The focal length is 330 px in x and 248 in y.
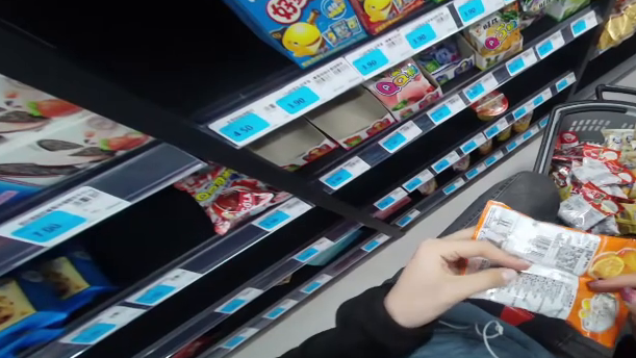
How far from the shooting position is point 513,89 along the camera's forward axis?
713 millimetres

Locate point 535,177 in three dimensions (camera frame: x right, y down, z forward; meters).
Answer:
(0.331, -0.007, 0.482)

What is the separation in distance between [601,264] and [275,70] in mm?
413

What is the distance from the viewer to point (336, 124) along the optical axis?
660 mm

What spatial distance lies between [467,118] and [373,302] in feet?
2.445

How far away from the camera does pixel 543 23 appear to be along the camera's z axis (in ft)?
1.893

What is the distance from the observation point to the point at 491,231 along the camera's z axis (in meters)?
0.241

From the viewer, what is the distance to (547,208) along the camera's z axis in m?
0.467

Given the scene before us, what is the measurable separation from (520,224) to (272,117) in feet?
1.065

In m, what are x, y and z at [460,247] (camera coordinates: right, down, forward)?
(0.091, 0.066, 0.229)

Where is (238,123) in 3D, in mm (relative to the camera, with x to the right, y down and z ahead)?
(-73, -78, 454)

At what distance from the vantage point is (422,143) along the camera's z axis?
0.850 m

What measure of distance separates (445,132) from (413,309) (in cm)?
73.9

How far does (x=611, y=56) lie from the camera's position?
829 mm

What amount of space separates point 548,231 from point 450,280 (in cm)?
8.5

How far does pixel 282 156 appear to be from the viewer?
688 mm

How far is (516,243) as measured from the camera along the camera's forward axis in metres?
0.220
